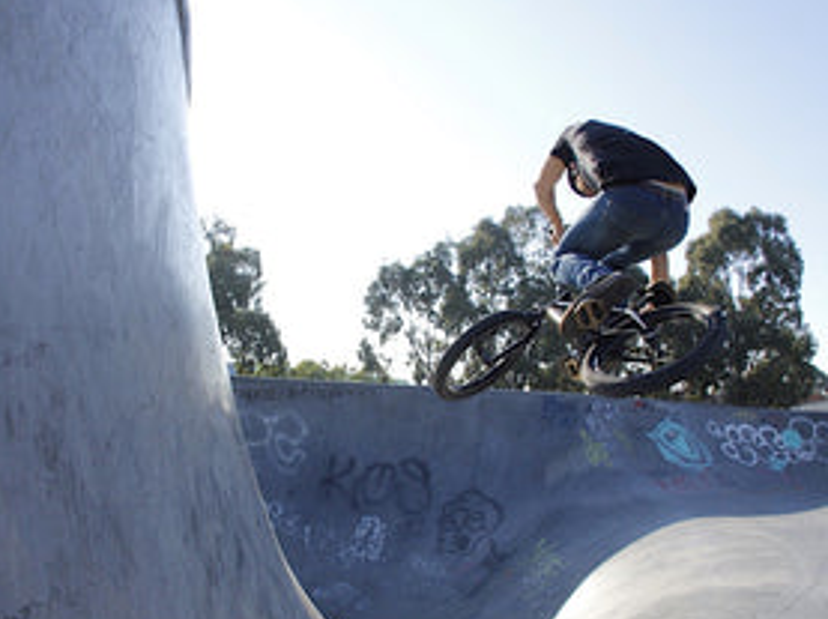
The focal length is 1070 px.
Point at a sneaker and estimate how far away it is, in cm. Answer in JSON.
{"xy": [599, 300], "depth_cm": 368.7}
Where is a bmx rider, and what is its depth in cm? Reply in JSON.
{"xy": [614, 216], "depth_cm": 369.2}
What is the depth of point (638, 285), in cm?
375.6
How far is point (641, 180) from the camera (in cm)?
367.4
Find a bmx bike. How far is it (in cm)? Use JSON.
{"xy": [590, 348], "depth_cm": 393.2}
